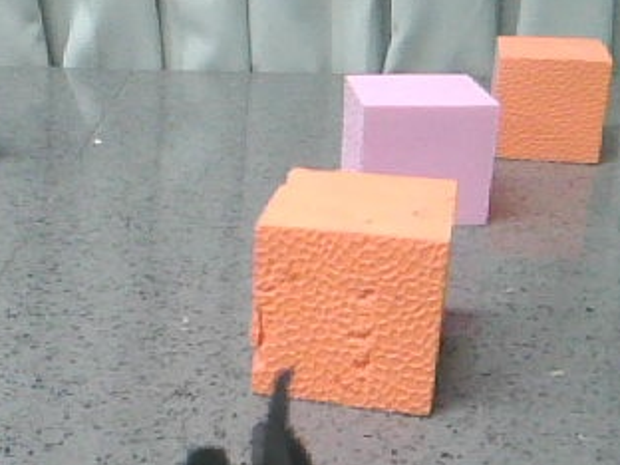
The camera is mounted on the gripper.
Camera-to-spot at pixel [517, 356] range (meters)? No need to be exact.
0.35 m.

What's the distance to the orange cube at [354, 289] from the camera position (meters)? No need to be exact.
0.30 m.

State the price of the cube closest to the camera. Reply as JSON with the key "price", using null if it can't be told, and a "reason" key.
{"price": null, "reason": "The photo doesn't show what the cube cost."}

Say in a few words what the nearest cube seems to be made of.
Foam, by the look of it

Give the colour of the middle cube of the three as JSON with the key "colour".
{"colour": "pale pink"}

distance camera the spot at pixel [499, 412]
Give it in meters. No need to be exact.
0.32 m.

